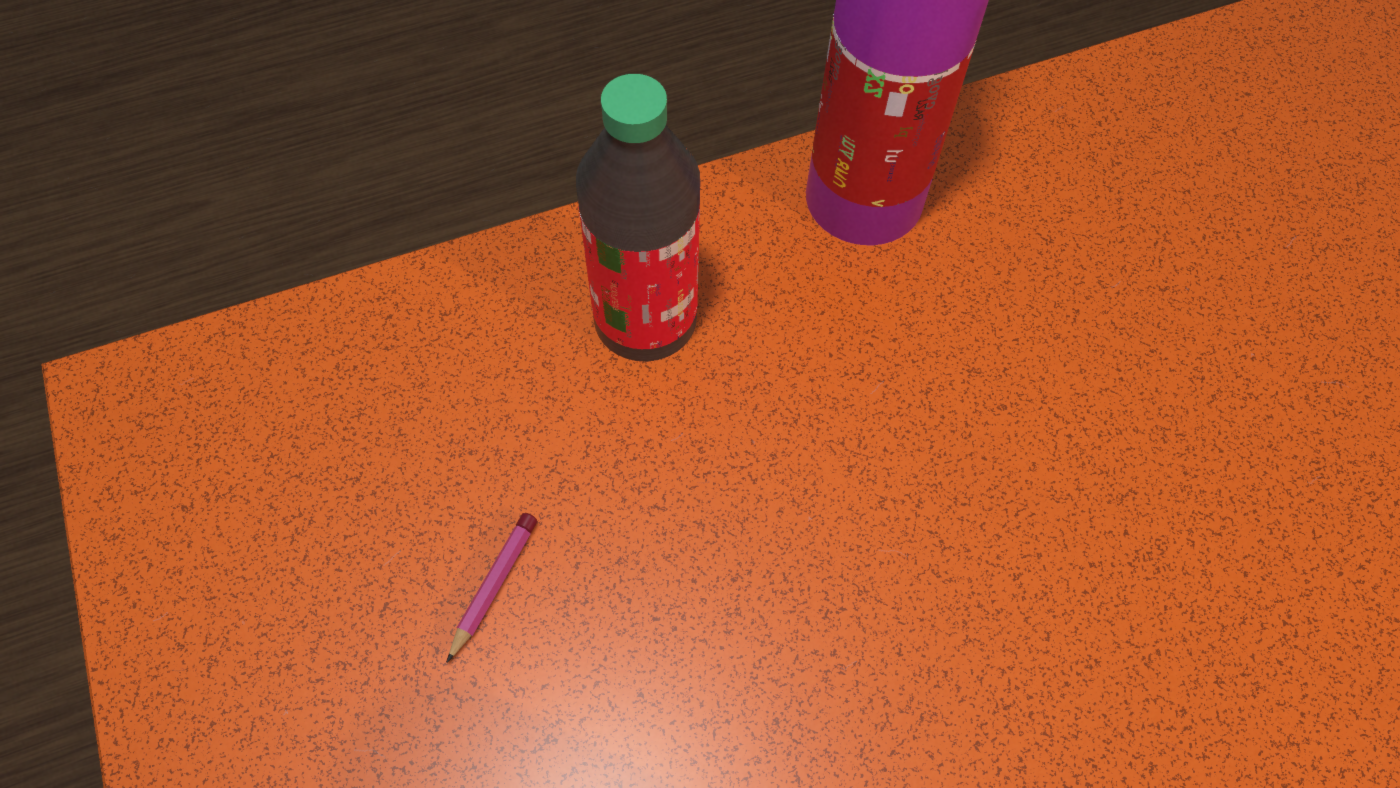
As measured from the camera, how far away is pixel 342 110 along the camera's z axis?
169.6 centimetres

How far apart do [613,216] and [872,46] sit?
0.16 m

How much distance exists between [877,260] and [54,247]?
4.382 feet

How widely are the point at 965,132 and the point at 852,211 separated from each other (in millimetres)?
127

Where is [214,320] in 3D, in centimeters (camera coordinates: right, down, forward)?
(-29.2, -4.4, 68.1)

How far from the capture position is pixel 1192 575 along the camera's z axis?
61.7 cm

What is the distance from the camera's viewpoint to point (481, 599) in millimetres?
595

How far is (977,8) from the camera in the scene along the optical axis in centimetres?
55.3

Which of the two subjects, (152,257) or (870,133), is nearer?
(870,133)

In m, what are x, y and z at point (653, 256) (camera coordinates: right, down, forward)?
(-0.024, -0.070, 0.576)

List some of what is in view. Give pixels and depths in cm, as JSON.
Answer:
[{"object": "bottle", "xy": [640, 224], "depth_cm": 55.2}]

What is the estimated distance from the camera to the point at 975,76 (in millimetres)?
1746

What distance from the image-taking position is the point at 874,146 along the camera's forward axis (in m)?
0.63

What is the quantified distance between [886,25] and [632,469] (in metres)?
0.27

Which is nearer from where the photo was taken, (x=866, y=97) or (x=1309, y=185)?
(x=866, y=97)

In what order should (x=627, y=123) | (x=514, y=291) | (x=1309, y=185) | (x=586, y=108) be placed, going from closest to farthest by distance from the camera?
(x=627, y=123), (x=514, y=291), (x=1309, y=185), (x=586, y=108)

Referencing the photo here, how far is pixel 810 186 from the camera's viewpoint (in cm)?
70.9

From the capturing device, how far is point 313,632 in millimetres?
595
